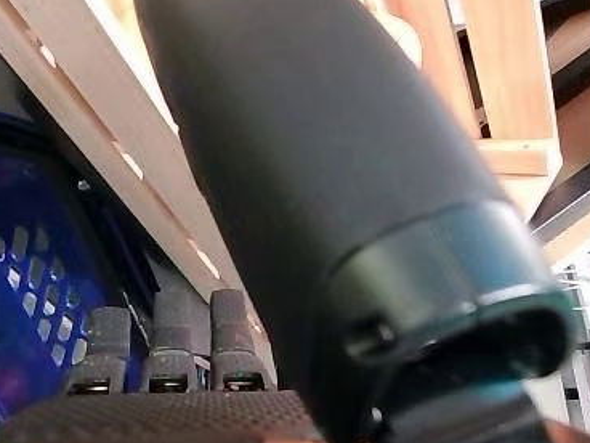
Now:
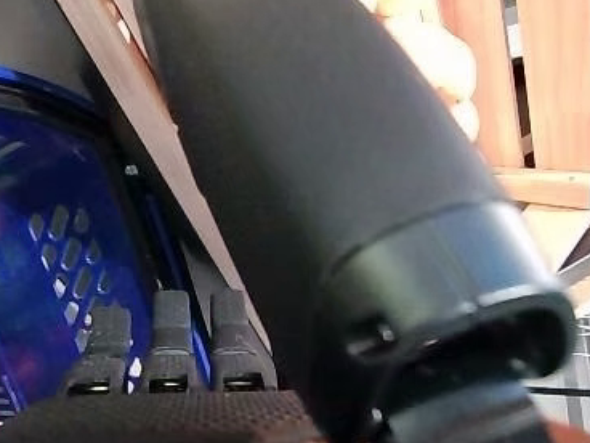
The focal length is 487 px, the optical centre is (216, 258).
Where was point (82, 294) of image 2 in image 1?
[52, 310]
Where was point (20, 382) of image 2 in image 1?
[4, 402]
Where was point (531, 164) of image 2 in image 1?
[487, 135]
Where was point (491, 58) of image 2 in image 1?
[436, 33]
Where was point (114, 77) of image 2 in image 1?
[48, 100]
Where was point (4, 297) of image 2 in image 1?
out of view
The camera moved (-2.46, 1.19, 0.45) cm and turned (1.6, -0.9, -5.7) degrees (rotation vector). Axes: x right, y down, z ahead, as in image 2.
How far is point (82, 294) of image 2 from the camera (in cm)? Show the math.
In image 1: (52, 310)
Lens distortion: small
With the camera's turn undone = (52, 310) rotated by (-1.6, 0.9, 5.7) degrees = (55, 307)
Parallax in x = 55 - 82 = -27 px
Pixels from centre = 55 - 216 = -161 px
Depth = (focal length * move right - pixels from centre * move ahead) / parallax = (487 * (-2.46) - (-161) * 0.45) / (-27) = (-1198.02 - (-72.45)) / (-27) = -1125.57 / (-27) = 41.7 cm
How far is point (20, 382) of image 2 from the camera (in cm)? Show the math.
In image 1: (4, 402)
Lens distortion: small
With the camera's turn undone = (4, 402) rotated by (-1.6, 0.9, 5.7) degrees = (-3, 394)
Parallax in x = -3 - 20 = -23 px
Pixels from centre = -3 - 216 = -219 px
Depth = (focal length * move right - pixels from centre * move ahead) / parallax = (487 * (-2.46) - (-219) * 0.45) / (-23) = (-1198.02 - (-98.55)) / (-23) = -1099.47 / (-23) = 47.8 cm
